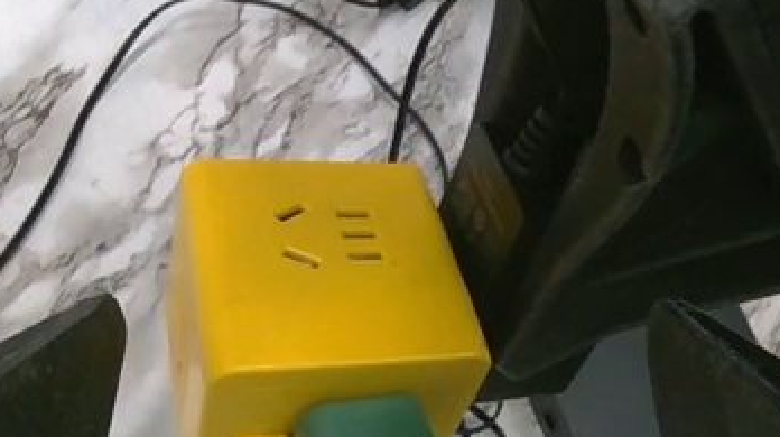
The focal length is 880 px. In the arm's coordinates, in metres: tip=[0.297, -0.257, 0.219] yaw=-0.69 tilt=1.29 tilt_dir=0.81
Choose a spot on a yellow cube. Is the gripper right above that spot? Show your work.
Yellow cube: at (319, 290)
Where the gripper would land: (358, 356)
Gap right in the picture ≈ -0.008 m
Gap up in the picture ≈ 0.014 m
Picture right, in the arm's axes = (cos(yaw), sin(yaw)) = (cos(-0.69), sin(-0.69)) = (0.771, -0.637)
Picture up, in the arm's axes = (-sin(yaw), cos(yaw)) = (0.637, 0.771)
Move = gap right * picture right + gap up * picture up = -0.008 * (0.771, -0.637) + 0.014 * (0.637, 0.771) = (0.003, 0.016) m
New position = tip + move = (0.297, -0.257) + (0.003, 0.016) = (0.300, -0.241) m
Distance to move = sqrt(0.003^2 + 0.016^2) = 0.016 m
Lined up (within 0.02 m)? 0.016 < 0.02, so yes
